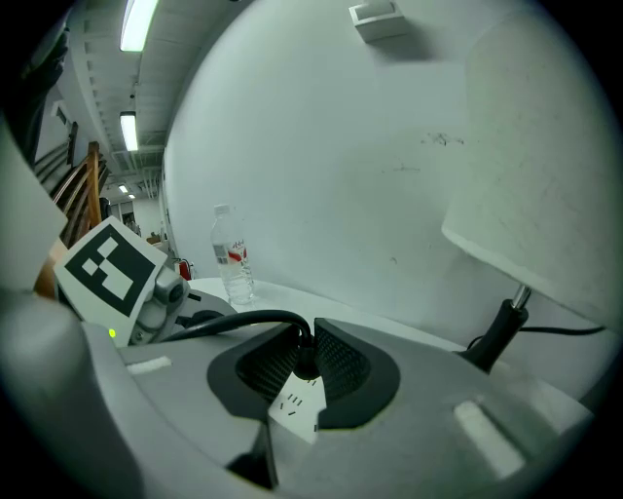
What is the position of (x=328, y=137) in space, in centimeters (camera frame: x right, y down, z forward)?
(3.4, -19.9, 23.3)

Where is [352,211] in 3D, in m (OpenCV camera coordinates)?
(0.076, -0.061, 0.250)

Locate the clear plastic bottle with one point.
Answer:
[234,261]

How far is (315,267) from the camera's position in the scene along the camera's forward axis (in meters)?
0.33

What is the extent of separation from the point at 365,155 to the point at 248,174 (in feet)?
1.09

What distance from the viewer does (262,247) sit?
0.44 meters

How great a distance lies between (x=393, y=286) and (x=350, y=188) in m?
0.19

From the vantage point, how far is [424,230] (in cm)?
18.8

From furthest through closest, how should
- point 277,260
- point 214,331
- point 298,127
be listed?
point 277,260 → point 298,127 → point 214,331

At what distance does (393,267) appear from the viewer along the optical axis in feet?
0.75

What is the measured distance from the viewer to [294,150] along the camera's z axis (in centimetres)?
28.2

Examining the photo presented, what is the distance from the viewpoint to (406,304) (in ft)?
0.75

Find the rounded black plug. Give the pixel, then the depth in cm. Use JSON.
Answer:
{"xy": [305, 364], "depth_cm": 10.8}

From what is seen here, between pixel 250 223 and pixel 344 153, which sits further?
pixel 250 223

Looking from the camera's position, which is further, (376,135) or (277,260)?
(277,260)

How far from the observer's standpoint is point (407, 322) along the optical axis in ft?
0.76

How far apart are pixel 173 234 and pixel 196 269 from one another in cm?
162.1

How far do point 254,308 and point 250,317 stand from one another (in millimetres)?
269

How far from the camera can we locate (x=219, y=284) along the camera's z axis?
1.327ft
